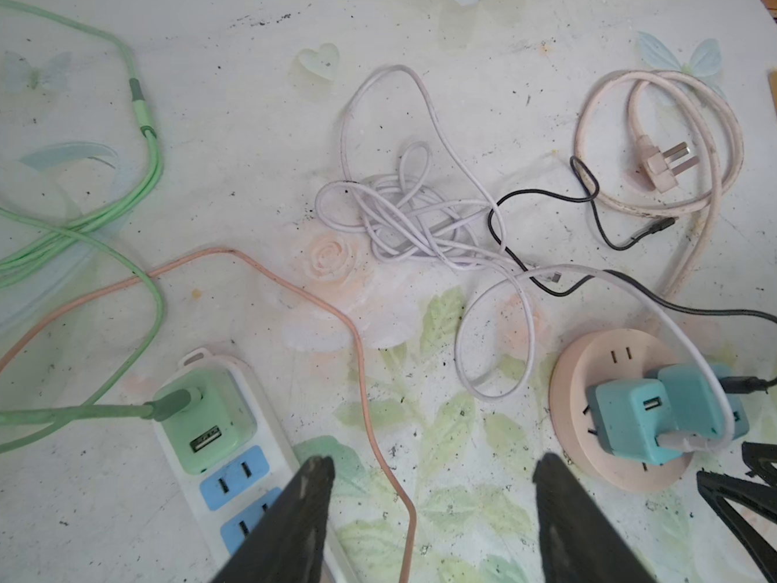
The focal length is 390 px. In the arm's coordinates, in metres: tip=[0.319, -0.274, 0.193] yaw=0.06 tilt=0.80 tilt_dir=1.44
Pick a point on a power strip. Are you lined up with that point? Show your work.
Power strip: pixel (230, 493)
Spot straight below the gripper: (380, 427)
Gap right in the image ≈ -0.082 m
Gap up in the image ≈ -0.027 m
Image right, in the arm's axes = (cos(yaw), sin(yaw)) = (cos(0.06), sin(0.06)) = (0.998, 0.060)
Image up, in the arm's axes = (-sin(yaw), cos(yaw)) = (-0.060, 0.998)
Move = gap right × image right + gap up × image up = -0.082 × (0.998, 0.060) + (-0.027) × (-0.060, 0.998) = (-0.080, -0.032) m
Goal = tip + move = (0.319, -0.274) + (-0.080, -0.032) = (0.239, -0.306) m
Distance to move = √((-0.080)² + (-0.032)²) = 0.086 m
Lined up (within 0.02 m)? 0.086 ≥ 0.02, so no
